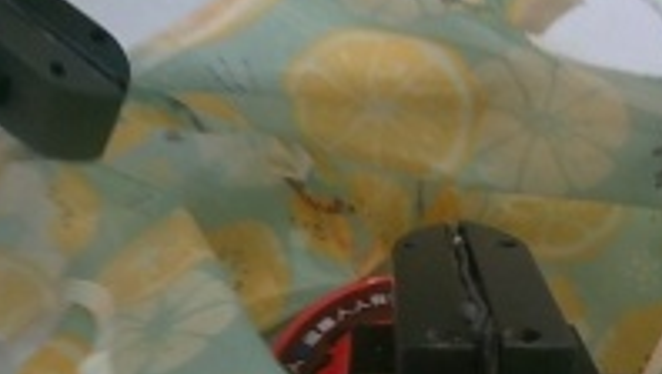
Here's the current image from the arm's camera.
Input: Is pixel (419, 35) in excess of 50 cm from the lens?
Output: no
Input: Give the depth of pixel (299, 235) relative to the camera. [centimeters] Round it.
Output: around 24 cm
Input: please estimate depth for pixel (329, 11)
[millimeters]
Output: around 198 mm
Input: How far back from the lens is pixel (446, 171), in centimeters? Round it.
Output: around 20 cm
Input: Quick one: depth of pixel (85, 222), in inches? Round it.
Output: around 9 in
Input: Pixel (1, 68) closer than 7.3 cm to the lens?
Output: no
